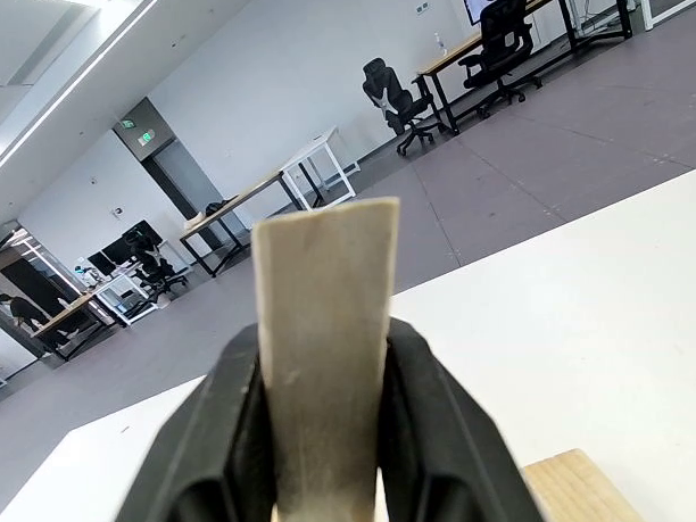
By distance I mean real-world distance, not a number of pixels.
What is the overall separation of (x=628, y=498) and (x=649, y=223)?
257 mm

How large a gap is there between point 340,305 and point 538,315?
0.297 m

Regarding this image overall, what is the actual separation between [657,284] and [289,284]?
0.325 m

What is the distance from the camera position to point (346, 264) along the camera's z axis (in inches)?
2.42

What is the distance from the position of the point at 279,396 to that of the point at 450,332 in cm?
30.3

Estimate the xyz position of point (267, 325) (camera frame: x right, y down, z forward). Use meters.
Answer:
(-0.015, 0.012, 0.062)

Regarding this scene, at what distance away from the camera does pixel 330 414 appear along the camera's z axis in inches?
2.57

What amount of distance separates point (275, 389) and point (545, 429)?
0.234 metres

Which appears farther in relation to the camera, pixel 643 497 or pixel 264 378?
pixel 643 497

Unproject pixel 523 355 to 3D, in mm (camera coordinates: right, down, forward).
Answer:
(142, 77, 278)

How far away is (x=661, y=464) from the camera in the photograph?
0.179 metres

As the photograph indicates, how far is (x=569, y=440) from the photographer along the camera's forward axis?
21.2 centimetres

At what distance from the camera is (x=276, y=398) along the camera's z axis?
0.209 ft

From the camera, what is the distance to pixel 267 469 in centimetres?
6.4

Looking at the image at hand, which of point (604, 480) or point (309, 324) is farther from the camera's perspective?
point (604, 480)

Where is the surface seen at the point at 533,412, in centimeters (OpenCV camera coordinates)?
(13.0, 10.6, 23.8)

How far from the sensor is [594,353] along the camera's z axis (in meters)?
0.251

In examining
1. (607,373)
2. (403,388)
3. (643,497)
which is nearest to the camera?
(403,388)

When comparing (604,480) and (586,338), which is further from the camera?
(586,338)

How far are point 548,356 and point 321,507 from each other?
0.837 feet

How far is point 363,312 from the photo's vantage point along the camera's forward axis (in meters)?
0.063

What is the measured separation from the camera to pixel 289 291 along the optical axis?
61 mm

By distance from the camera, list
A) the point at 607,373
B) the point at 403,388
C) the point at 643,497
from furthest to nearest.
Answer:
the point at 607,373 > the point at 643,497 > the point at 403,388
